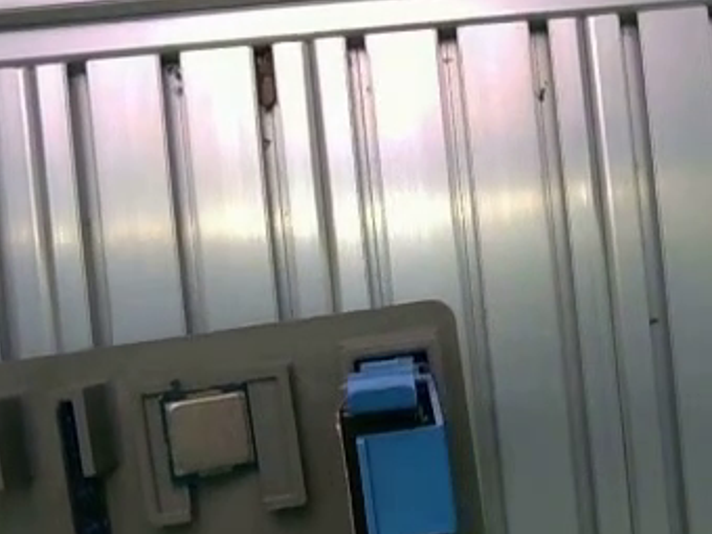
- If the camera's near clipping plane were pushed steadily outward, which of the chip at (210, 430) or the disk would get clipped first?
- the disk
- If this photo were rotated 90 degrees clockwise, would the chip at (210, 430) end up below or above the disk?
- above
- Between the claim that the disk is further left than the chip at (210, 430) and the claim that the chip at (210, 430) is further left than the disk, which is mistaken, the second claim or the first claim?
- the first claim
